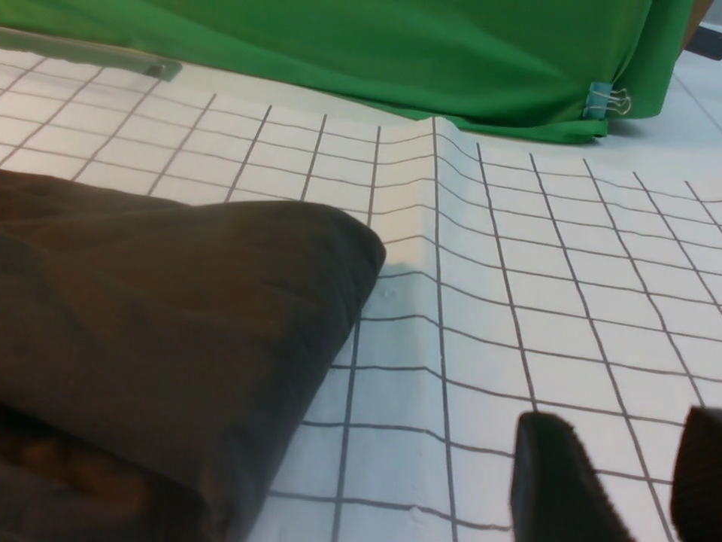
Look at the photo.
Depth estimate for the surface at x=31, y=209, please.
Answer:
Approx. 37.5 centimeters
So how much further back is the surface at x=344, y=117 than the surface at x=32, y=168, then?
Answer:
Approx. 15.4 centimeters
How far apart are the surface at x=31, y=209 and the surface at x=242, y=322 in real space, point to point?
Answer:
Approx. 17.6 centimeters
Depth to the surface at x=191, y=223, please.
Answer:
Approx. 34.5 centimeters
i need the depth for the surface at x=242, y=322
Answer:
Approx. 27.0 centimeters
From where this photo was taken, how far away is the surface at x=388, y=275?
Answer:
Approx. 40.5 centimeters
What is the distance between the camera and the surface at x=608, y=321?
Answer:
Approx. 40.2 centimeters
